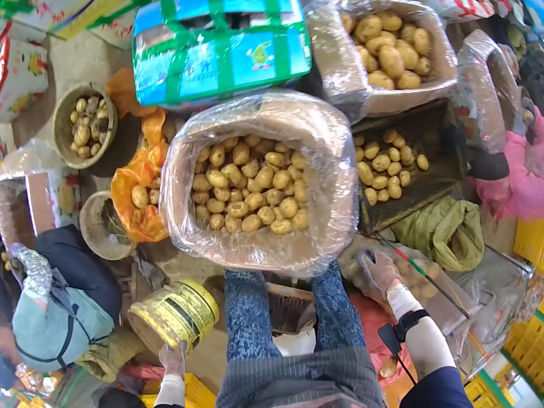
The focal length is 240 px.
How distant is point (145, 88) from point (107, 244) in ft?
1.995

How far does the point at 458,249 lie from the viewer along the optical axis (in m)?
0.758

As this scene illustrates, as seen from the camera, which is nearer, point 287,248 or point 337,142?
point 337,142

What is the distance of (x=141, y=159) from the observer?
31.10 inches

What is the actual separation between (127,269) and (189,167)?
684mm

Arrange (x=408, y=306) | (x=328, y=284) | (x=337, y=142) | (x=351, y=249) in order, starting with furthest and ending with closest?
1. (x=351, y=249)
2. (x=328, y=284)
3. (x=337, y=142)
4. (x=408, y=306)

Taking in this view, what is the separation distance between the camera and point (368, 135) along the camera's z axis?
90.2 cm

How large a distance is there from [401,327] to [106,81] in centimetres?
128.8

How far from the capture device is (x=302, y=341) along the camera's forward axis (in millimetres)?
998

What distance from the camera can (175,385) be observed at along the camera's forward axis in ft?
1.314

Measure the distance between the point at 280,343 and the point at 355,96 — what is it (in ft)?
3.406

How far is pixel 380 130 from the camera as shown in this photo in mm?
899

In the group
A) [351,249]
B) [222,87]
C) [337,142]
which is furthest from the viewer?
[351,249]

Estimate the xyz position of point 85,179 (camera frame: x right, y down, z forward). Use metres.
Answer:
(-0.860, -0.115, 0.850)

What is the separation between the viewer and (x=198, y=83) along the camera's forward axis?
0.521 metres

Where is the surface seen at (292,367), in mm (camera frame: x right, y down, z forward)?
(55, 391, 470)

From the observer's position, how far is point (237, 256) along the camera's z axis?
0.682 m

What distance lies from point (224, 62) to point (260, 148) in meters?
0.338

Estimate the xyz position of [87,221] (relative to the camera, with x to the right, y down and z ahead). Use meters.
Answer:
(-0.709, 0.072, 0.711)

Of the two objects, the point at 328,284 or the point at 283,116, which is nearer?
the point at 283,116

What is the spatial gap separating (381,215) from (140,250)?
3.379 feet

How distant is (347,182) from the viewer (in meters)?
0.650

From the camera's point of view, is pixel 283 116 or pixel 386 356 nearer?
pixel 283 116
